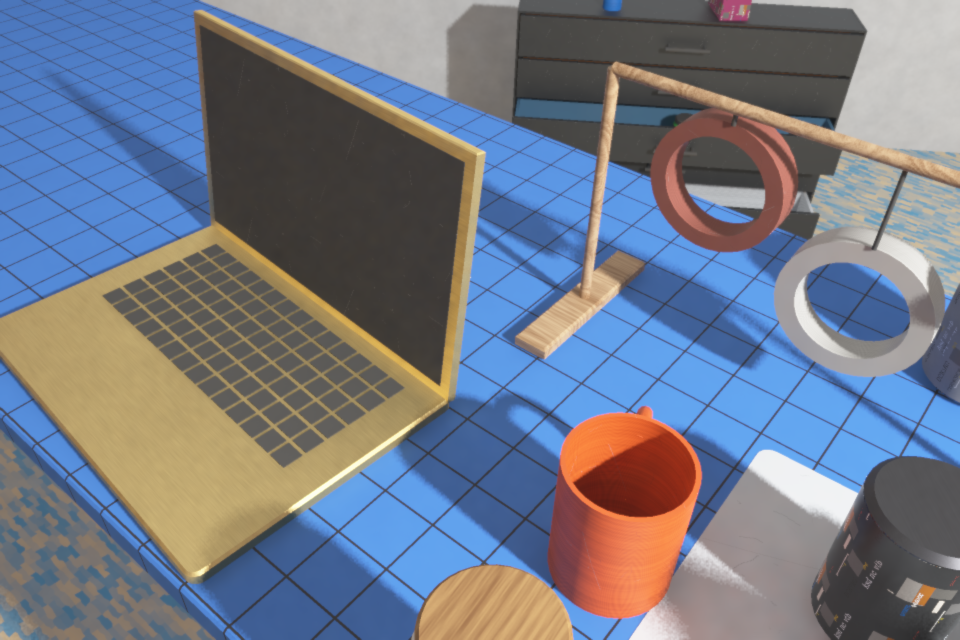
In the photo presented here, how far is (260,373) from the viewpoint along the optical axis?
0.639m

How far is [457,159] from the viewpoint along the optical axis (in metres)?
0.521

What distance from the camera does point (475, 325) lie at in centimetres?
70.8

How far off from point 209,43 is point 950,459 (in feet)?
2.161

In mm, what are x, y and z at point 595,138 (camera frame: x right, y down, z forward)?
(301, -473, 2156)

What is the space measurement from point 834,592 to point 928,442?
7.94 inches

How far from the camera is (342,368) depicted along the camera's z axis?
64.5 cm

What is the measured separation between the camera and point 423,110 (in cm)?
101.4

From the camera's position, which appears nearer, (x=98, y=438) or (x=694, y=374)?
(x=98, y=438)

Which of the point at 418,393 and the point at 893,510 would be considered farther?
the point at 418,393

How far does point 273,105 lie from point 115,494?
0.310 metres

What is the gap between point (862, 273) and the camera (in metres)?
0.777

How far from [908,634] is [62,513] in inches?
60.74

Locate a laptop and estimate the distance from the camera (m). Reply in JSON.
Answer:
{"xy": [266, 310], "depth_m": 0.698}

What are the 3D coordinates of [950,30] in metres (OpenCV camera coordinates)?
(1.424, -0.876, 2.506)

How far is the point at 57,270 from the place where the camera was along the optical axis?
0.753 metres

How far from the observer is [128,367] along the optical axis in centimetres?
64.2

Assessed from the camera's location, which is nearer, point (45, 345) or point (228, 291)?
point (45, 345)
